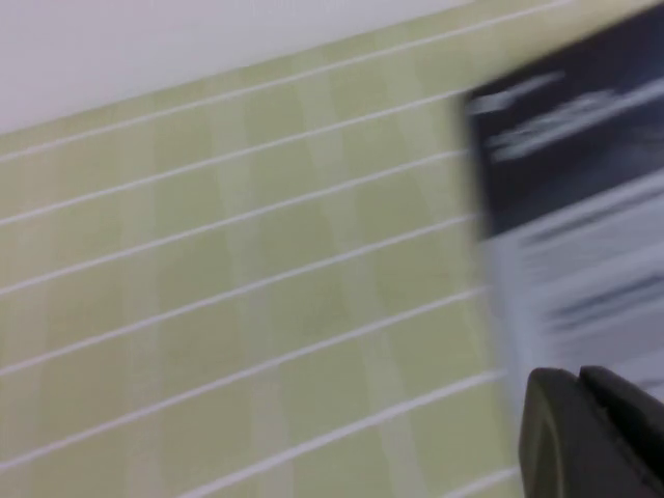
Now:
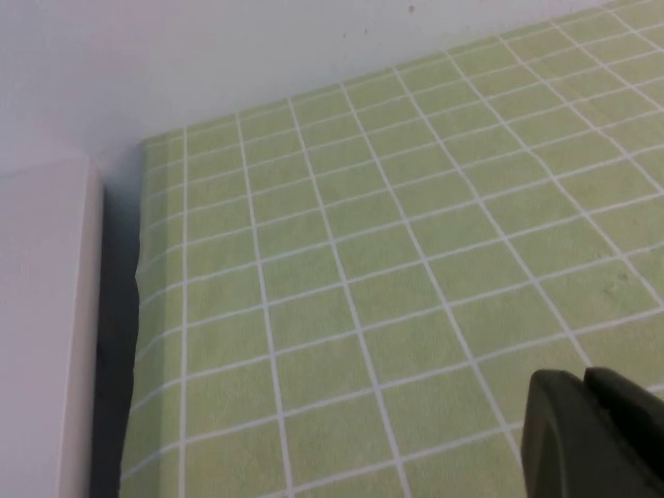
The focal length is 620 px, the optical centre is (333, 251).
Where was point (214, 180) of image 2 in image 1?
out of view
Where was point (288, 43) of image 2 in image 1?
[36, 75]
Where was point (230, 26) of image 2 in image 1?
out of view
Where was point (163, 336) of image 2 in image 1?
out of view
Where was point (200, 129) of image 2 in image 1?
out of view
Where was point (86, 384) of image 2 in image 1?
out of view
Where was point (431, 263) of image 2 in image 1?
out of view
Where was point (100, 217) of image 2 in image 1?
out of view
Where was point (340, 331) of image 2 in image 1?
out of view
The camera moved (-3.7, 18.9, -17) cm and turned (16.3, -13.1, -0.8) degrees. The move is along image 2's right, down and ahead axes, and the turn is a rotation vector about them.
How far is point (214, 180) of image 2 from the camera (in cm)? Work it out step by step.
In image 1: out of view, so can't triangulate
Depth by eye ≈ 48.8 cm
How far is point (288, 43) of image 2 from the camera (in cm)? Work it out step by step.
In image 1: (36, 75)
Lens distortion: small
Without the rotation = (36, 75) rotated by (-16.3, 13.1, 0.8) degrees = (205, 260)
Shift in y = 260 - 43 = 217 px
Pixels from centre = 260 - 251 = 9 px
Depth = (focal length × move down - pixels from centre × move ahead) / shift = (620 × 18.9 - 9 × (-17)) / 217 = (11718 - (-153)) / 217 = 11871 / 217 = 54.7 cm
